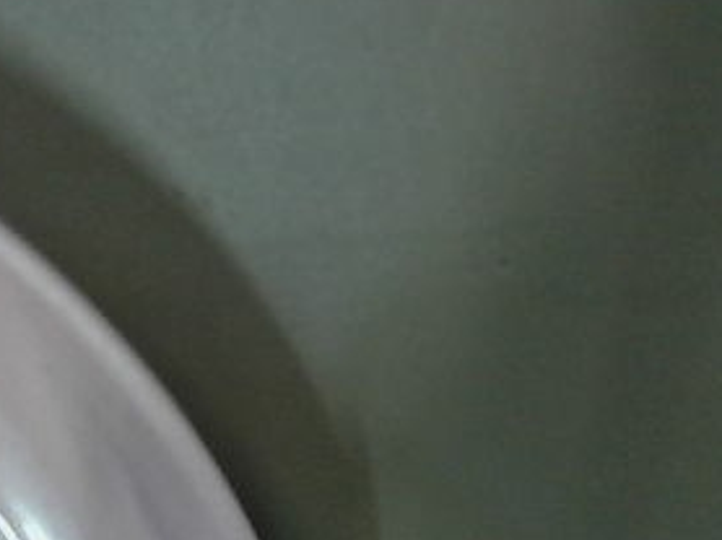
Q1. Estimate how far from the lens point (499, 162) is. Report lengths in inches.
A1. 5.8

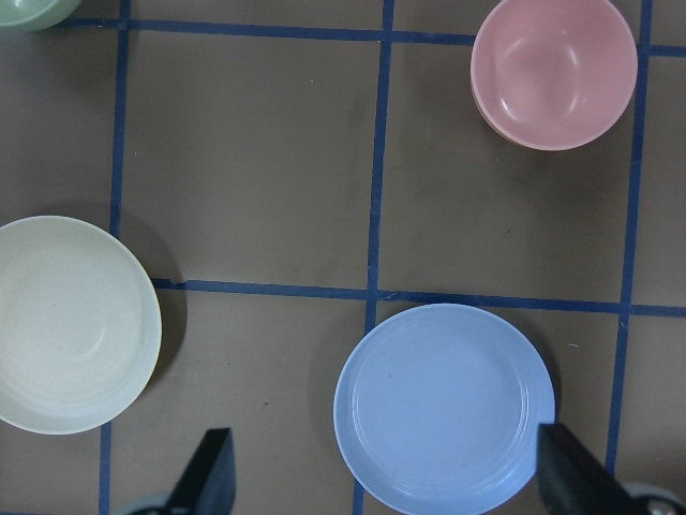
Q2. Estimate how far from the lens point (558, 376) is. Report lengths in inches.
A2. 18.7

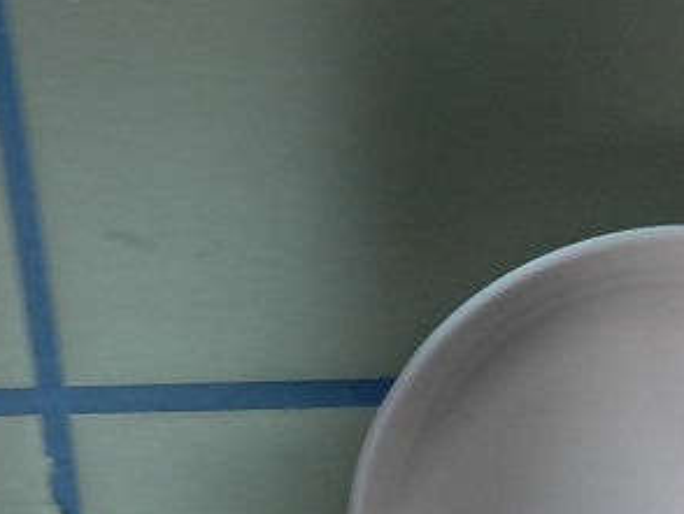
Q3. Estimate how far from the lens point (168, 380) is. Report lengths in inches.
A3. 14.1

